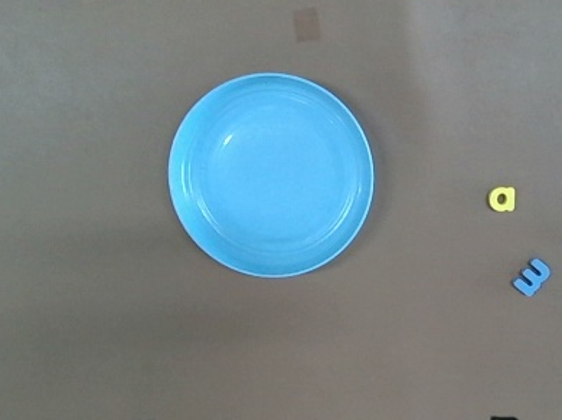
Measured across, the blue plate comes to 200 mm.
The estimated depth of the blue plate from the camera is 557 mm.
